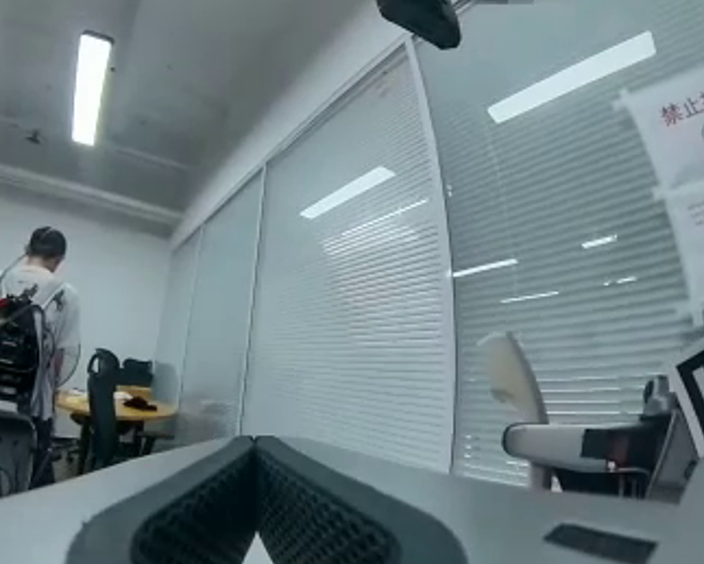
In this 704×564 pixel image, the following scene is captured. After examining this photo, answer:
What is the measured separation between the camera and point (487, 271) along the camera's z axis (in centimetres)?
82.5

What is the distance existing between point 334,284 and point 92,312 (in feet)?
10.212

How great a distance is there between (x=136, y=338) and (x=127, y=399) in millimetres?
1264

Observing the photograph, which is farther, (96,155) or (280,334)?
(96,155)

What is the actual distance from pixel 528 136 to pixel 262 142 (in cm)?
160.8

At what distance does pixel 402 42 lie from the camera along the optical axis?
1142mm

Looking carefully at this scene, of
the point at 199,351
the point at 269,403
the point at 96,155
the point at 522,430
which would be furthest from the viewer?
the point at 96,155

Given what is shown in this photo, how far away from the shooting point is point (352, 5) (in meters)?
1.457

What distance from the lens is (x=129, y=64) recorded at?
209.3 centimetres

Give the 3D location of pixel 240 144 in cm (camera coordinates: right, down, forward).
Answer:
(-79.7, -104.9, 225.3)

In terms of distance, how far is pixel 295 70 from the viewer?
1793 mm

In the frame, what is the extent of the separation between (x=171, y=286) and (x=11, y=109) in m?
2.863

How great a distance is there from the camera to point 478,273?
83.7cm

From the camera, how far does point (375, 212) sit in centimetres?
114.5

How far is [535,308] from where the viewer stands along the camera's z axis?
2.383 feet

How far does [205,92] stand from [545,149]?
115.40 inches

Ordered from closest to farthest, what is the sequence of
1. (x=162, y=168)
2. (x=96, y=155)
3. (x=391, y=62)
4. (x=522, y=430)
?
(x=522, y=430) < (x=391, y=62) < (x=96, y=155) < (x=162, y=168)

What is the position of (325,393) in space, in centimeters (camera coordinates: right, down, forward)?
(-8.2, 39.6, 114.4)

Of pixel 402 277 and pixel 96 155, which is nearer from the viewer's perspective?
pixel 402 277

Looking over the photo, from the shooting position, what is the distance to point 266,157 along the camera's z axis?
1.841m

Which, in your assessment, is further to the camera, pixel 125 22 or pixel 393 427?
pixel 125 22

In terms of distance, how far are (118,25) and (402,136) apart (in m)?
2.613

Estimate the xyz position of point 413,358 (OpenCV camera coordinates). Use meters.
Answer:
(0.172, 0.209, 0.922)
